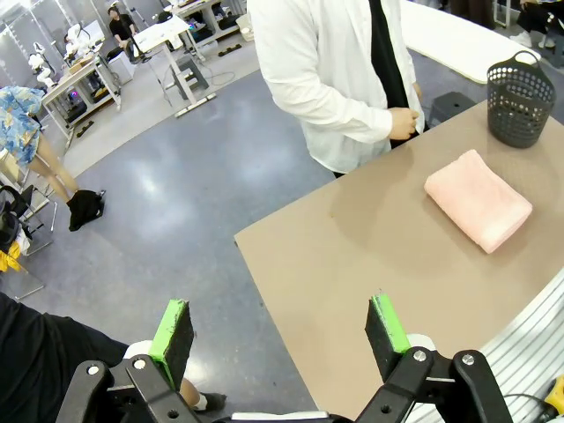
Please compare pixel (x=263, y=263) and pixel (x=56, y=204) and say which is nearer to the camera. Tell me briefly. Closer: pixel (x=263, y=263)
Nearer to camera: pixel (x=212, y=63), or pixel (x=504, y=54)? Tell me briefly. Pixel (x=504, y=54), by the look of it.
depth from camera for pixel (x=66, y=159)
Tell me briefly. Close to 11.5ft.
